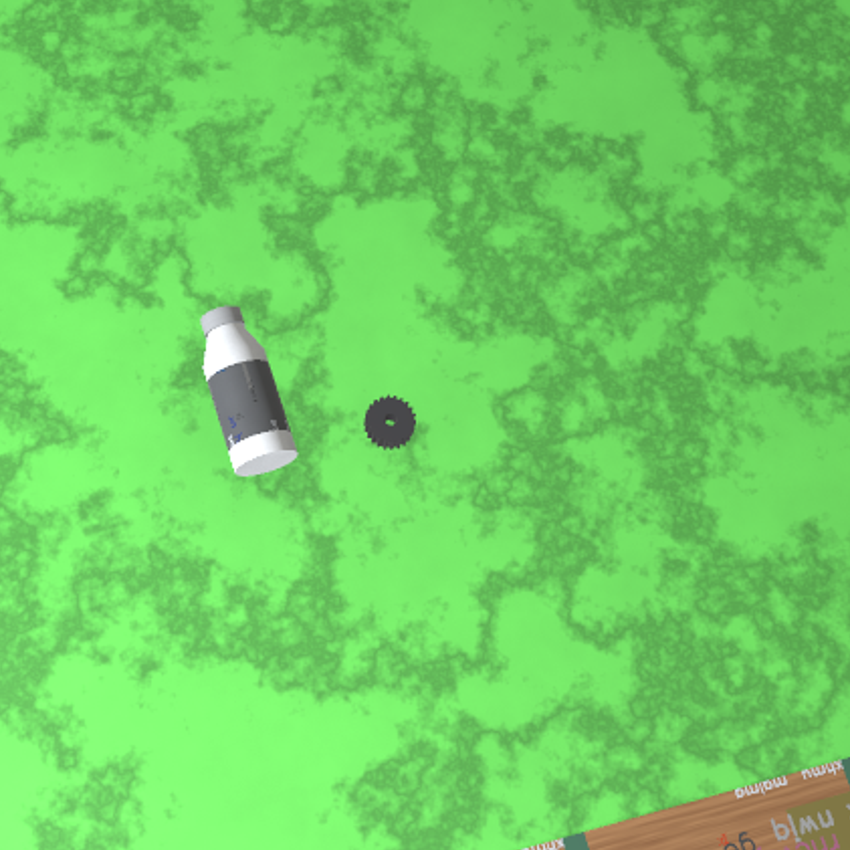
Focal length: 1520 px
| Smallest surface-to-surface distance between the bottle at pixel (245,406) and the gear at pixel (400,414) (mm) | 54 |
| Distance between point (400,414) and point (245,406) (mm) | 114 |
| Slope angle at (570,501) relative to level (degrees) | 0 |
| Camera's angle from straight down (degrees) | 19 |
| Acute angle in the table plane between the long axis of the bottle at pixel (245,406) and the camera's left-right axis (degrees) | 71 |
